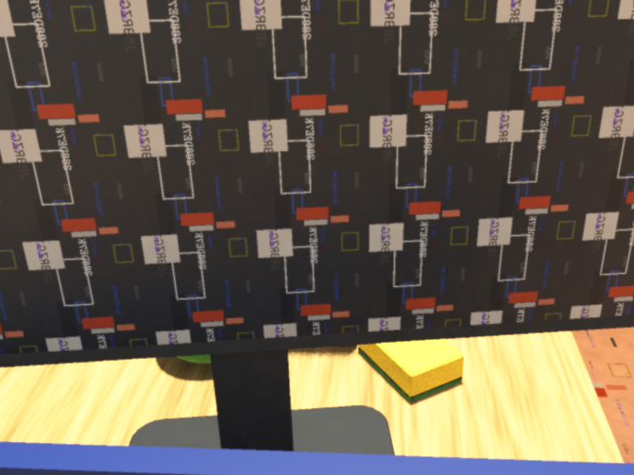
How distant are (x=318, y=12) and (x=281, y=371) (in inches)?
10.01

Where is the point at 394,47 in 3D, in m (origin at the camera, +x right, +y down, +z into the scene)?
(0.044, -0.109, 0.406)

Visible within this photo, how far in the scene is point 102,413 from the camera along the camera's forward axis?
0.651m

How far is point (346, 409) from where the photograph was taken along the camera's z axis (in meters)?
0.629

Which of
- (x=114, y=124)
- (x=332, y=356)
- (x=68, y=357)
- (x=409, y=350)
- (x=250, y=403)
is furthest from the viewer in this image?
(x=332, y=356)

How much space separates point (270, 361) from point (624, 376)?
1.845 m

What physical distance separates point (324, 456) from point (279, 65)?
223 millimetres

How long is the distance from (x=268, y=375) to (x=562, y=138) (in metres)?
0.260

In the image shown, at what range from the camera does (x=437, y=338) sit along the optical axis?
0.501 metres

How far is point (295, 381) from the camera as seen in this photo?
0.682m

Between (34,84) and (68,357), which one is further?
(68,357)

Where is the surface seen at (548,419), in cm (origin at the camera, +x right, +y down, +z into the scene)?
(20.5, 16.1, 62.3)

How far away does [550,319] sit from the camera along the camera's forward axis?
1.637 ft

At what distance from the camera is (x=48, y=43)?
395mm

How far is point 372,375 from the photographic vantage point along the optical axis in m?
0.687

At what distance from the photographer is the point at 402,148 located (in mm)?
434

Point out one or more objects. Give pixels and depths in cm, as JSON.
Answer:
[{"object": "sponge", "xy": [417, 365], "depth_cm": 64.5}]

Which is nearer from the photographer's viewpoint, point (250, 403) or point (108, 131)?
point (108, 131)
